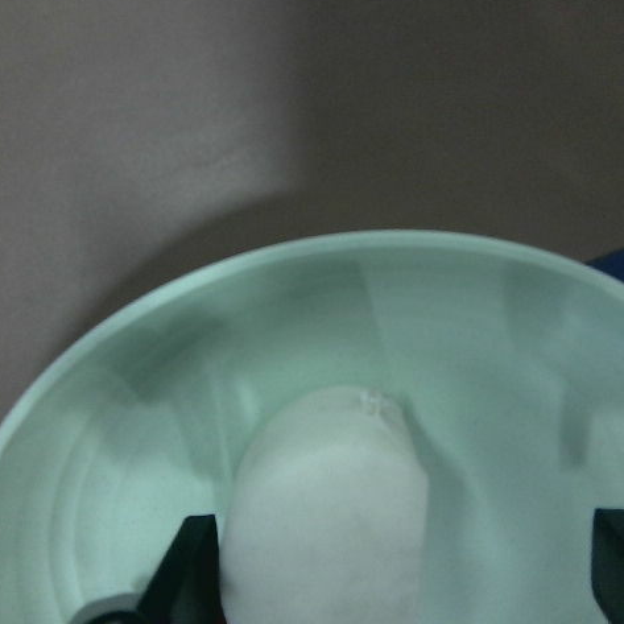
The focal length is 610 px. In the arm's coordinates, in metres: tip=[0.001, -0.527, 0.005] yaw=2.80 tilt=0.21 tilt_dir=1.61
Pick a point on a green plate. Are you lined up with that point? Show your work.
Green plate: at (558, 399)
Spot straight below the gripper: (395, 508)
Error right in the image ≈ 0.042 m
Error up in the image ≈ 0.033 m
Image right, in the arm's axes = (cos(yaw), sin(yaw)) = (cos(2.80), sin(2.80)) = (-0.942, 0.335)
Image up, in the arm's axes = (-sin(yaw), cos(yaw)) = (-0.335, -0.942)
Move = error right × image right + error up × image up = 0.042 × (-0.942, 0.335) + 0.033 × (-0.335, -0.942) = (-0.051, -0.017) m
New position = tip + move = (0.001, -0.527) + (-0.051, -0.017) = (-0.050, -0.544) m
Distance to move = √((-0.051)² + (-0.017)²) = 0.054 m
Lined up (within 0.02 m)? 0.054 ≥ 0.02, so no
